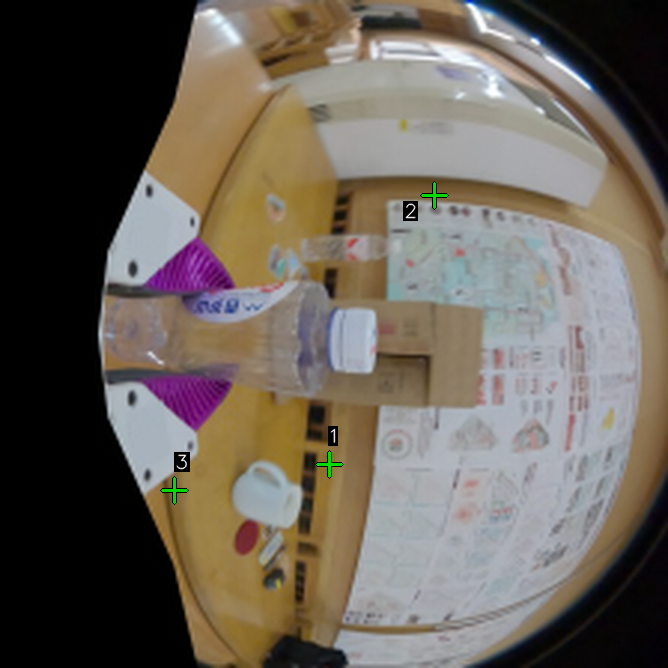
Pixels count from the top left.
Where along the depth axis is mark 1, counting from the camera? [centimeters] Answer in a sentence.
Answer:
As far as I can tell, mark 1 is 67.5 centimetres from the camera.
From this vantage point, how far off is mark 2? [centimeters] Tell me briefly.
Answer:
The distance from the camera to mark 2 is 79.3 centimetres.
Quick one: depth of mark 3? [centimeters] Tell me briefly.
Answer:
The distance from the camera to mark 3 is 25.5 centimetres.
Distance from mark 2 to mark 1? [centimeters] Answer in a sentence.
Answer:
In the real scene, mark 1 and mark 2 are separated by 94.9 centimetres, point to point.
